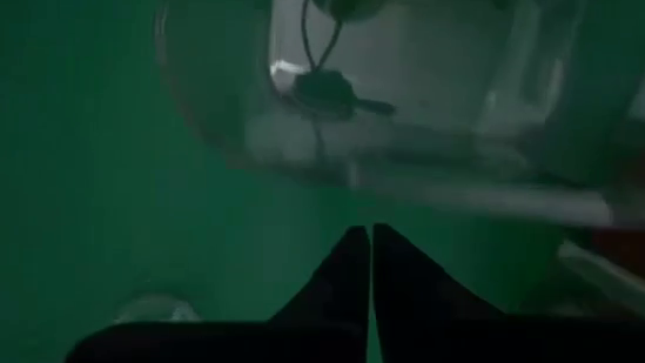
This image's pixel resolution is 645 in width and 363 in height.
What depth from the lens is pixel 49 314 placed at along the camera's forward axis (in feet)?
0.724

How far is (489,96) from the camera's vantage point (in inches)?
7.77

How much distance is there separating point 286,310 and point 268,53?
0.157 metres

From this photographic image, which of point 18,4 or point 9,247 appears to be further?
point 9,247

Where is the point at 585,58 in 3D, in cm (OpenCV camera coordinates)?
(13.5, -6.3, 19.4)

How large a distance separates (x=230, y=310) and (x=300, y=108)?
0.122m

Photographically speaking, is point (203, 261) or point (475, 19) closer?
point (475, 19)

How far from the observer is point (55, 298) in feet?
0.718

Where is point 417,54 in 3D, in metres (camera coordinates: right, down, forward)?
(0.048, -0.064, 0.192)

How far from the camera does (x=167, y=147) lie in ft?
0.663

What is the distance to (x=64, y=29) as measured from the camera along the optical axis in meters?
0.189

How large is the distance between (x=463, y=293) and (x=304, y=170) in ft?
0.473

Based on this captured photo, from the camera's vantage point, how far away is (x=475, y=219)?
0.694ft

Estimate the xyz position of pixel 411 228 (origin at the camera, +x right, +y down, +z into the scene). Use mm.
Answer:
(49, 26, 213)

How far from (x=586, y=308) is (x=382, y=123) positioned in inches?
6.28

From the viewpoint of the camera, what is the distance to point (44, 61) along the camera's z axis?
0.192 metres

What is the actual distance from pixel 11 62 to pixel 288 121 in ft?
0.472

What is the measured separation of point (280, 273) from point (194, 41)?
0.131 metres

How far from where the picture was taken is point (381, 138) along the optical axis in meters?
0.202

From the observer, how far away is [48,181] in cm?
20.5
